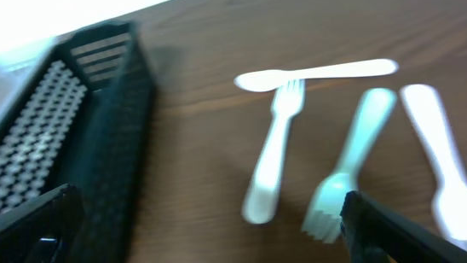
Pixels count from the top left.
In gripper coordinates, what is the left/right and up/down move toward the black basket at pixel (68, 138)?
left: 0.177 m, down: 0.105 m
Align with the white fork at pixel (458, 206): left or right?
right
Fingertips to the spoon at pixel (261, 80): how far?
0.249 m
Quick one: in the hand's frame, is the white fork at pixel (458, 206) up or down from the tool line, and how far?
down: 0.067 m
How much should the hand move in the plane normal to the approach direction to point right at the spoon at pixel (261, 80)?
right: 0.058 m, down: 0.035 m
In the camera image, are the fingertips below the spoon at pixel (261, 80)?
yes
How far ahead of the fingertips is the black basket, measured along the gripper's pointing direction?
0.221 m
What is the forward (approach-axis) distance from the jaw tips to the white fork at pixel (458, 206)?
0.071 m
